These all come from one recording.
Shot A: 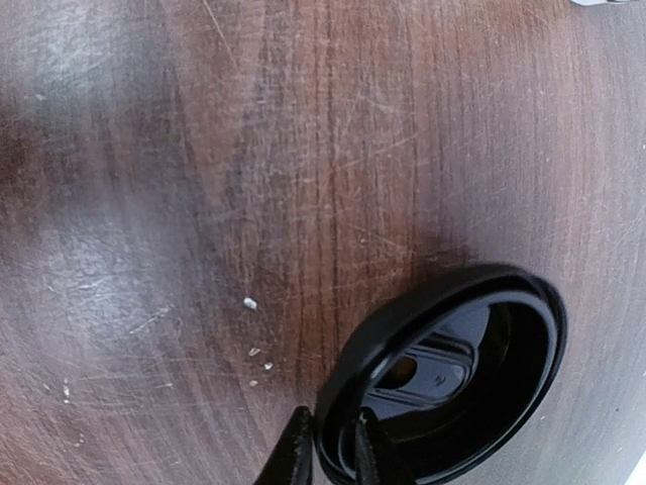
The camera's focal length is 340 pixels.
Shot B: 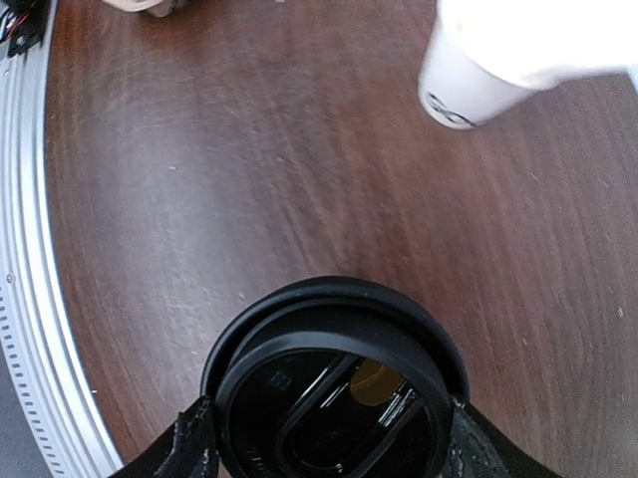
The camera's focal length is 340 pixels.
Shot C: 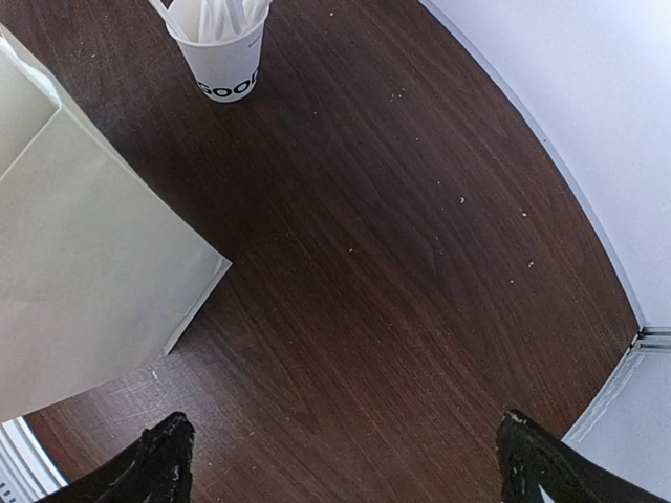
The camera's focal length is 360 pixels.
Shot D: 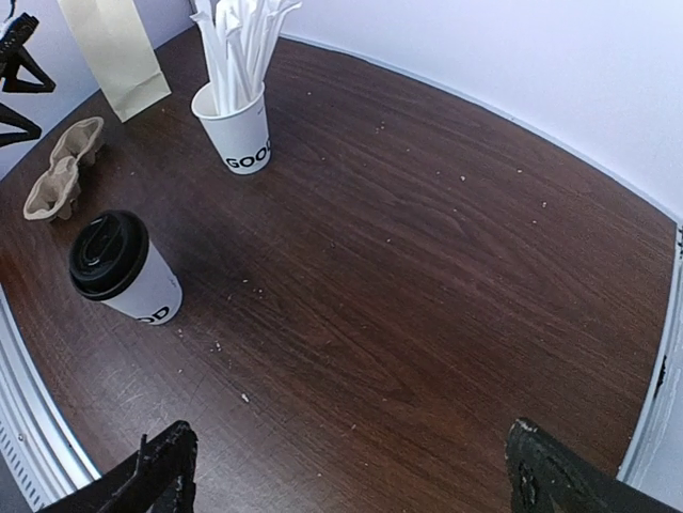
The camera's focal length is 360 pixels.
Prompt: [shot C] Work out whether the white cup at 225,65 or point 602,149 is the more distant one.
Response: point 602,149

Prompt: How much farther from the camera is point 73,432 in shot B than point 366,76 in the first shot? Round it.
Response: 16 cm

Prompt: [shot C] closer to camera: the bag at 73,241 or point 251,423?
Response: the bag at 73,241

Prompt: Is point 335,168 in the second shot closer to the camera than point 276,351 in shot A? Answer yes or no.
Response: no

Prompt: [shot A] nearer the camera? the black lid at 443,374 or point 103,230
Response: point 103,230

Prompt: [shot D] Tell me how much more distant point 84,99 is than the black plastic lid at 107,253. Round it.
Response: 38 cm

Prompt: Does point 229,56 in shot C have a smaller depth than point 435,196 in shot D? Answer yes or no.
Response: yes

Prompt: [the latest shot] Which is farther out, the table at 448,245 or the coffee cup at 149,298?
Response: the table

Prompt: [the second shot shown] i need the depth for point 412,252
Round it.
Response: 26 cm

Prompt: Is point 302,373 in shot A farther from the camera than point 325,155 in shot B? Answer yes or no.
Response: no

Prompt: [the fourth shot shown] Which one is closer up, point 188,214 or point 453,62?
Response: point 188,214

